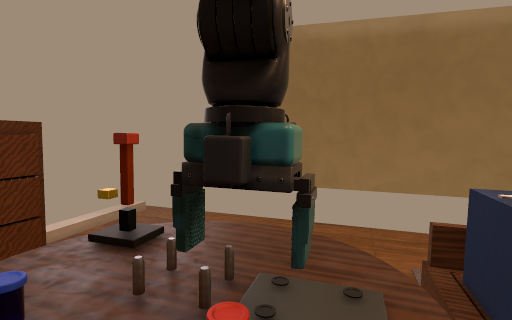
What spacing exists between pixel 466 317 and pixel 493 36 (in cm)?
577.7

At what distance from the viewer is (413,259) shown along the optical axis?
257.7cm

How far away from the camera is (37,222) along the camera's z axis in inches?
68.99

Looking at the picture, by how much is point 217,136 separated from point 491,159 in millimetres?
6404

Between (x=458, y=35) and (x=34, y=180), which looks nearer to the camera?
(x=34, y=180)

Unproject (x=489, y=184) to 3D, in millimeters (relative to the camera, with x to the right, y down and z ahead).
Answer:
(4007, 420, 5226)

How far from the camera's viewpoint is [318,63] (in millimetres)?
5936

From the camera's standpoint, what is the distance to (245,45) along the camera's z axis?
23.7 cm

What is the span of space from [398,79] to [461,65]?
1.00 meters

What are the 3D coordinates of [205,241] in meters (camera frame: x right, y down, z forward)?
(-0.105, 0.170, 0.636)

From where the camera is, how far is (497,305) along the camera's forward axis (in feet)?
3.23

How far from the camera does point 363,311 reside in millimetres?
376

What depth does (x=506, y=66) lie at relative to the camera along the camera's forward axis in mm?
5036

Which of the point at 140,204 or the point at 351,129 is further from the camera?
the point at 351,129

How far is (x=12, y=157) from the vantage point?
1609 mm

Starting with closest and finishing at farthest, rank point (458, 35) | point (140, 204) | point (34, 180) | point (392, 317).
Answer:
point (392, 317) → point (34, 180) → point (140, 204) → point (458, 35)

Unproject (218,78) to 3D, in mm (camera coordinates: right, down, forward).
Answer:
(-30, -66, 246)

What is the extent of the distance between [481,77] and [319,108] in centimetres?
272.6

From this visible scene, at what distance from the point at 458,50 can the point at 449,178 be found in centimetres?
221.4

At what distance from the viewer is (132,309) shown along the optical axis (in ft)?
1.26

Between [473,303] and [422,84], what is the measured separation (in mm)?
5157

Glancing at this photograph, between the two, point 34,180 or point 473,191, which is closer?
point 473,191

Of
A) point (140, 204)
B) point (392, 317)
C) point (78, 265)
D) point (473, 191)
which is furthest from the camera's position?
point (140, 204)
